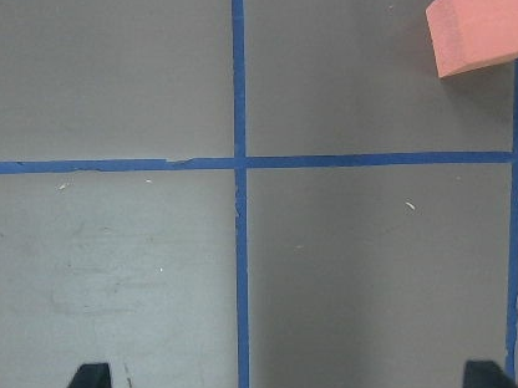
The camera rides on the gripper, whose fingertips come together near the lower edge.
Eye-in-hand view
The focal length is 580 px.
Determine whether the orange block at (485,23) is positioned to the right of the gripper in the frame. yep
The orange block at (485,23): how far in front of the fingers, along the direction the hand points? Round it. 31cm
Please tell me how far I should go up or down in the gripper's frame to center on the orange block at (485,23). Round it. up 14cm
